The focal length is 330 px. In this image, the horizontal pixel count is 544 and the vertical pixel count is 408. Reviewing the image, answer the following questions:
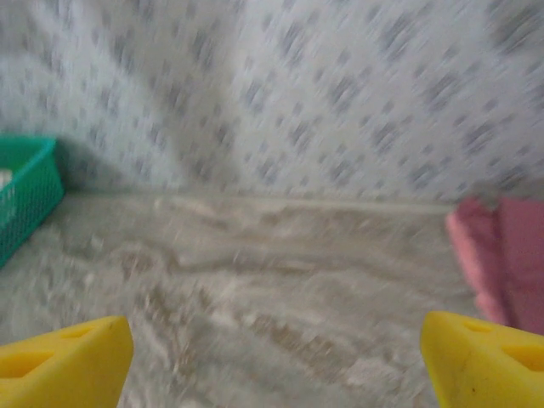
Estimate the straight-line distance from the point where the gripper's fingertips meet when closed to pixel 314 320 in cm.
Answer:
31.1

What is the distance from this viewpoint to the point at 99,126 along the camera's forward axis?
53.5 centimetres

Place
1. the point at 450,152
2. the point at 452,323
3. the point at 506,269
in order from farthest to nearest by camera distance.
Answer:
the point at 450,152, the point at 506,269, the point at 452,323

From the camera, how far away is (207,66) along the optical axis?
1.402 ft

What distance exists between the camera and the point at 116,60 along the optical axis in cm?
44.7

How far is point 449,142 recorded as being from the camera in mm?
435

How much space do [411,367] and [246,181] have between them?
1.165 ft

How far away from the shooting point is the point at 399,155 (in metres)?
0.465

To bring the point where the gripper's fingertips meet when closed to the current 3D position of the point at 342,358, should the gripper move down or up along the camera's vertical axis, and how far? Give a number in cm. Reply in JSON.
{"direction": "down", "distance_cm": 12.8}

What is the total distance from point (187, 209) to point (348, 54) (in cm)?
33.6

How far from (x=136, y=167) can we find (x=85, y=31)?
227 mm

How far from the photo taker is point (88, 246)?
1.703ft

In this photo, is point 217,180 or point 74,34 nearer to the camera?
point 74,34

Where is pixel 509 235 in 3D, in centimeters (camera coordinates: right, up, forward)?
(26.9, -3.5, 37.3)

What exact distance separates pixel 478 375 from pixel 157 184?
1.974 ft

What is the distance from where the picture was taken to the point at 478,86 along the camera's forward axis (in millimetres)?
378

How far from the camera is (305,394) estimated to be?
33.0 centimetres

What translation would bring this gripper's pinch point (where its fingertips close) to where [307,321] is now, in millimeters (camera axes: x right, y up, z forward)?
(39, -101, 291)

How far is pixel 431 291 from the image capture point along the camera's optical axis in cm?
39.0

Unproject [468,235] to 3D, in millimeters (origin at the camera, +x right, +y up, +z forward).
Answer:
(243, -39, 408)

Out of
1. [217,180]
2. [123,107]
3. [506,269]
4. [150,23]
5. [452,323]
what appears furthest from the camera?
[217,180]

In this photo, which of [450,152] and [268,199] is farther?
[268,199]

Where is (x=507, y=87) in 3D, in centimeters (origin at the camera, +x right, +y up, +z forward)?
(26.6, 13.3, 37.4)

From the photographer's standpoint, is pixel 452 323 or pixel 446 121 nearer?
pixel 452 323

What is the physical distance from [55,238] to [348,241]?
18.52 inches

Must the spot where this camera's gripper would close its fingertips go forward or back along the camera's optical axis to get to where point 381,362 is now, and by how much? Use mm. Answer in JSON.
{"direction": "forward", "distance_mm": 249}

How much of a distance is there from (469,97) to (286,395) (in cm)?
39.2
